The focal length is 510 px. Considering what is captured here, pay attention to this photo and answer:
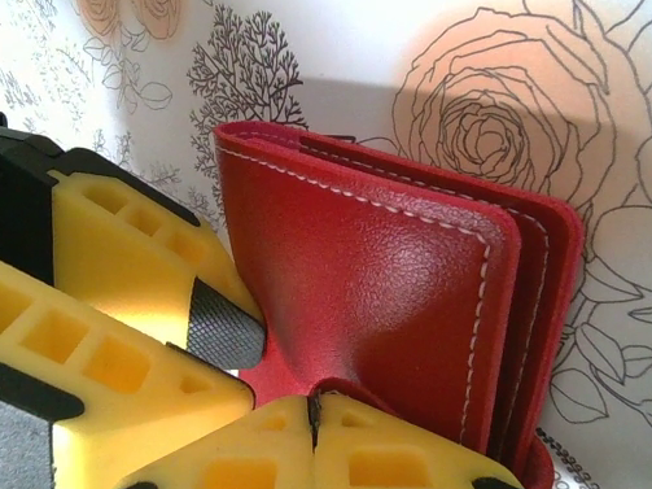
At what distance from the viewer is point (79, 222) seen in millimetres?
118

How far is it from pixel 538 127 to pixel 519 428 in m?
0.047

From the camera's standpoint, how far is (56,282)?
12.5 cm

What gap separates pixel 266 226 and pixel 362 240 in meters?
0.029

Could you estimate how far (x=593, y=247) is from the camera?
0.239 feet

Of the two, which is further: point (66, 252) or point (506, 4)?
point (66, 252)

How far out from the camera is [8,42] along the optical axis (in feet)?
0.810

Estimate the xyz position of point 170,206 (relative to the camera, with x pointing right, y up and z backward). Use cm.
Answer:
(-4.3, 1.0, -13.7)

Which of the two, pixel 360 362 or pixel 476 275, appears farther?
pixel 360 362

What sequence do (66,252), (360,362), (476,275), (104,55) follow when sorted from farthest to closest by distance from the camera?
(104,55)
(66,252)
(360,362)
(476,275)

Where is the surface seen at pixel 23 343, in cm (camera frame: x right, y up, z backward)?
(-4.9, -1.6, -8.0)

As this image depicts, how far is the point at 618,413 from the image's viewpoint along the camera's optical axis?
0.078 m

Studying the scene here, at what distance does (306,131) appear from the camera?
10.7 cm

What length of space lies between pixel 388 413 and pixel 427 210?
3.9 cm

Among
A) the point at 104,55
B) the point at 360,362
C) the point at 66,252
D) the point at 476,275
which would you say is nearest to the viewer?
the point at 476,275

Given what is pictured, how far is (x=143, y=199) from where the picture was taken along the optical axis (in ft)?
0.437

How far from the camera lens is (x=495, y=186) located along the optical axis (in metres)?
0.077

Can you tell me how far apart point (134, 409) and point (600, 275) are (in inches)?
2.96

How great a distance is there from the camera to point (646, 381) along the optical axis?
0.073m

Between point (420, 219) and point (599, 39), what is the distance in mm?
32

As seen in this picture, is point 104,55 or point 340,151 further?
point 104,55

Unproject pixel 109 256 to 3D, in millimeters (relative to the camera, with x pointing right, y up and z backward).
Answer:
(-53, -3, -121)

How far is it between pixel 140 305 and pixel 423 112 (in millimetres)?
84
